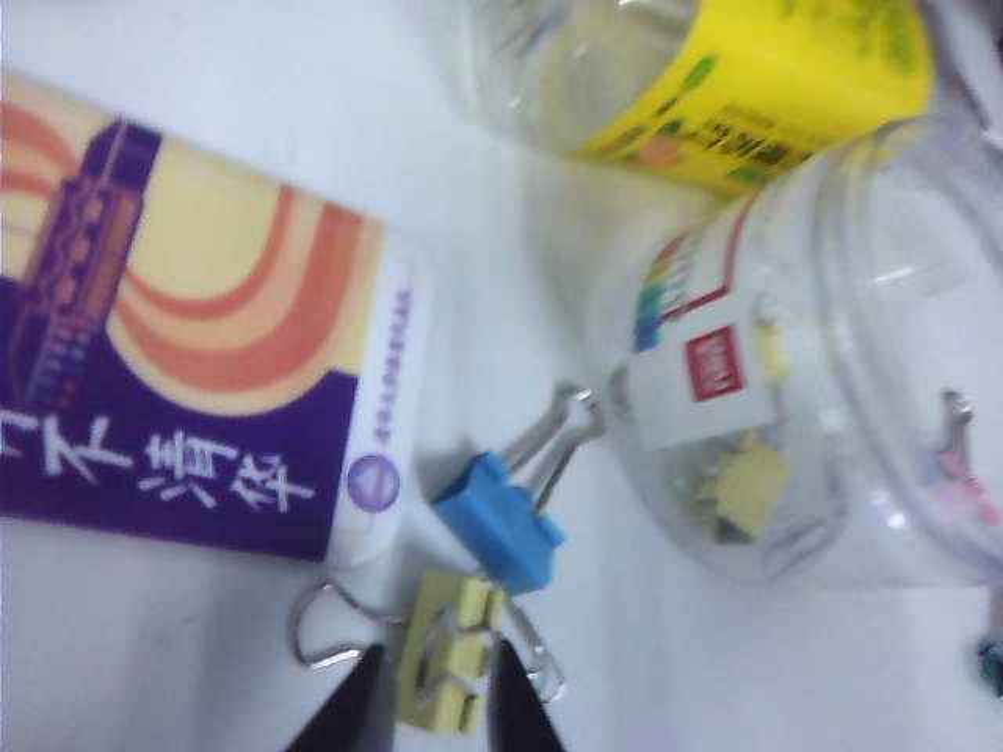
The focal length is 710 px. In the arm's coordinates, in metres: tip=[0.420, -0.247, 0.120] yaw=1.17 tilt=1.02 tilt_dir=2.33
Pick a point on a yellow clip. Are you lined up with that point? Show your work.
Yellow clip: pixel (445, 654)
Going straight down, the gripper lands at: (343, 663)
Offset right in the image ≈ 0.012 m
Offset up in the image ≈ 0.002 m
Image right, in the arm's axes = (cos(yaw), sin(yaw)) = (cos(1.17), sin(1.17)) = (0.390, 0.921)
Image up, in the arm's axes = (-sin(yaw), cos(yaw)) = (-0.921, 0.390)
Move = offset right · image right + offset up · image up = 0.012 · (0.390, 0.921) + 0.002 · (-0.921, 0.390) = (0.003, 0.012) m
Target = tip + move = (0.420, -0.247) + (0.003, 0.012) = (0.423, -0.235) m
Length of the move = √(0.003² + 0.012²) = 0.012 m
Lined up (within 0.02 m)? 0.012 < 0.02, so yes
